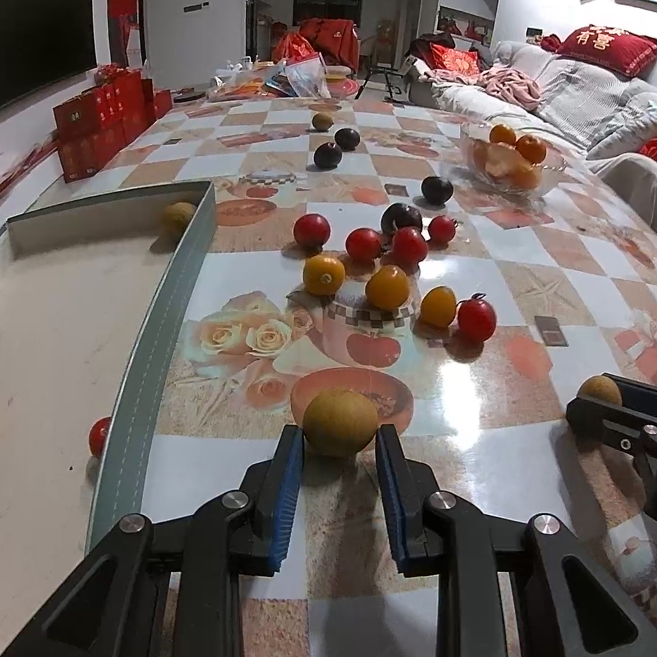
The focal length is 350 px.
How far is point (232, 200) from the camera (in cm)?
24.5
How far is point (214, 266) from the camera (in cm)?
19.3
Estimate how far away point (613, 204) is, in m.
0.37
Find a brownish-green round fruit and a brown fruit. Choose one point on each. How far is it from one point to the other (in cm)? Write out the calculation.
Brownish-green round fruit: at (339, 423), depth ≈ 11.0 cm
Brown fruit: at (179, 213), depth ≈ 18.6 cm
Gap in the image plane ≈ 14.7 cm
Depth gap = 18.6 - 11.0 = 7.6 cm
Straight-line distance = √(gap in the image plane² + depth gap²) = √(14.7² + 7.6²) = 16.5 cm
